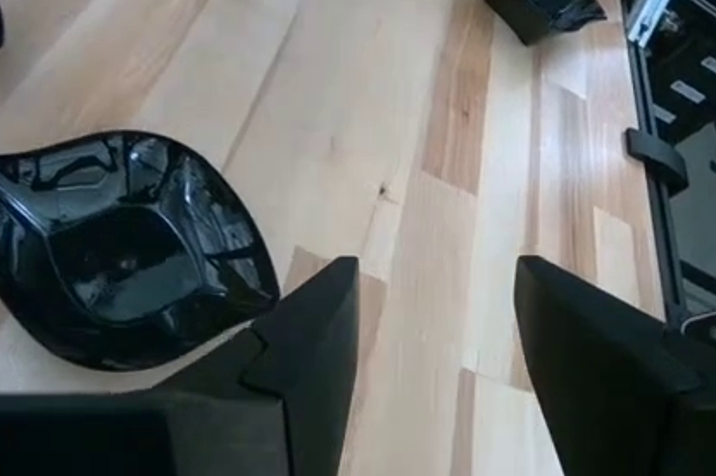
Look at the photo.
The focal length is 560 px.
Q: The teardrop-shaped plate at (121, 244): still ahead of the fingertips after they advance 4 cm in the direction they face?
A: Yes.
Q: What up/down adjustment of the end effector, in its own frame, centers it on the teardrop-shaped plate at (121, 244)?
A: Down by 2.9 cm.
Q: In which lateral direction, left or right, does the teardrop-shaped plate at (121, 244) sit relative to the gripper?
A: Left.
